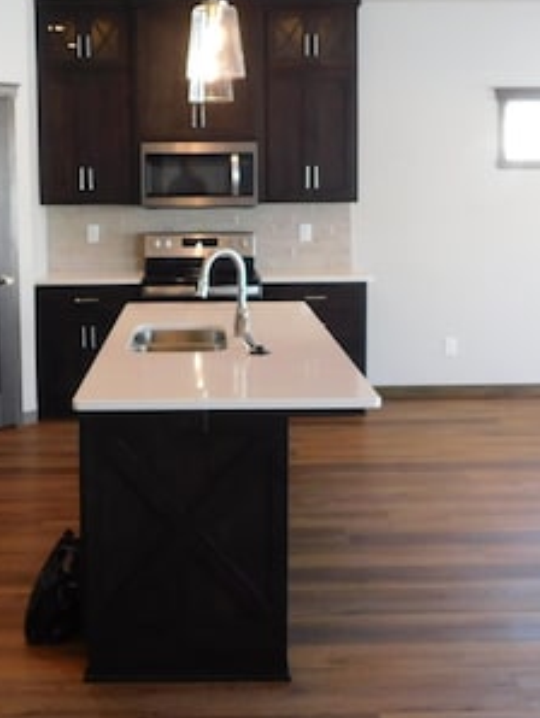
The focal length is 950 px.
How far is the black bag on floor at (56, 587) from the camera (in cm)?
303.3
